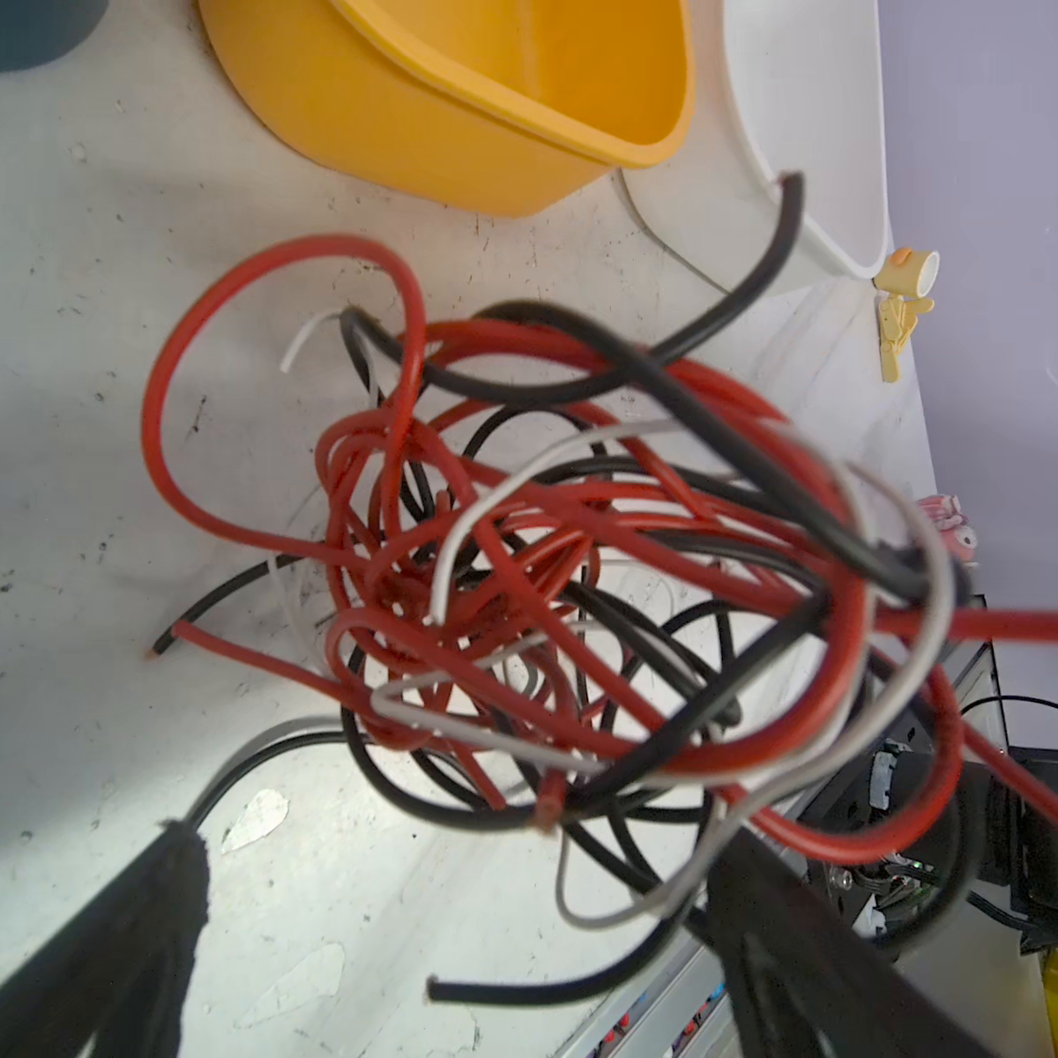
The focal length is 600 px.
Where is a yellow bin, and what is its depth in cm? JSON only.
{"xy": [477, 104], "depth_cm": 14.9}
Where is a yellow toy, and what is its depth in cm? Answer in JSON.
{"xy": [906, 277], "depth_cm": 46.5}
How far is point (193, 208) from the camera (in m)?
0.167
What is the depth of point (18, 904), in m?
0.132
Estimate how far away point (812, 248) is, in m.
0.277
